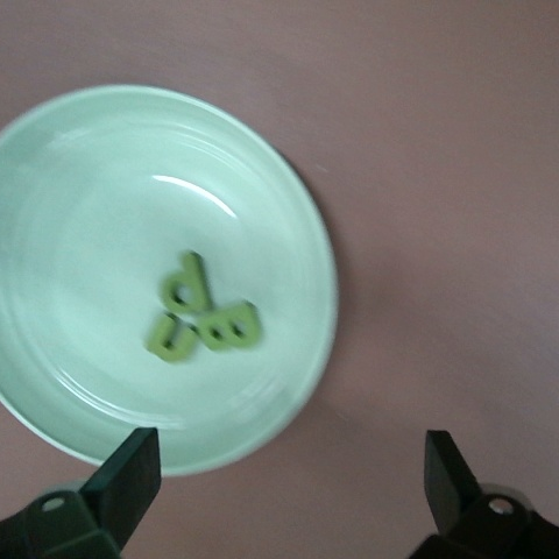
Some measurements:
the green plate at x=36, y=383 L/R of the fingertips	left
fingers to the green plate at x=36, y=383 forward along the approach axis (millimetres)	87
